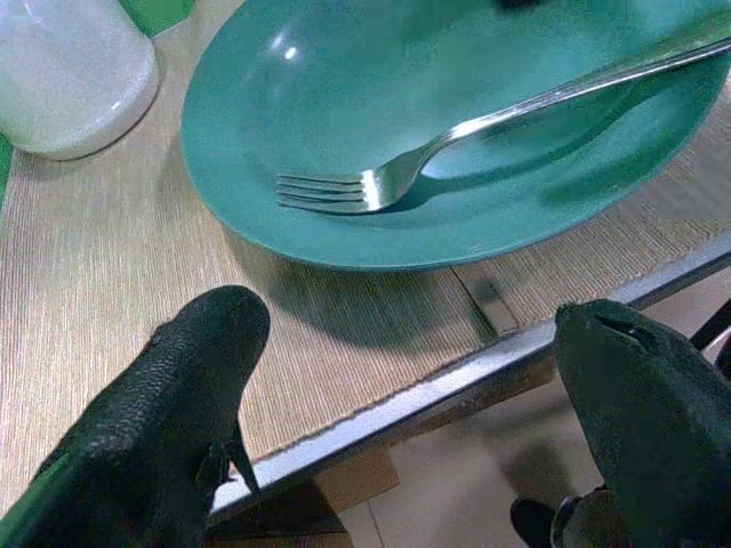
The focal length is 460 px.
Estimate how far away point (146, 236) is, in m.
0.233
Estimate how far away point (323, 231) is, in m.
0.165
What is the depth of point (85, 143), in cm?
27.1
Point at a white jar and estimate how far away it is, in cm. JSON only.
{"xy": [77, 62], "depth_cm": 24.8}
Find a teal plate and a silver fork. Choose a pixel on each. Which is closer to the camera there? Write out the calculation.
Teal plate: at (313, 86), depth: about 23.5 cm
Silver fork: at (369, 191), depth: about 18.3 cm
Depths: 18.3 < 23.5
Closer: silver fork
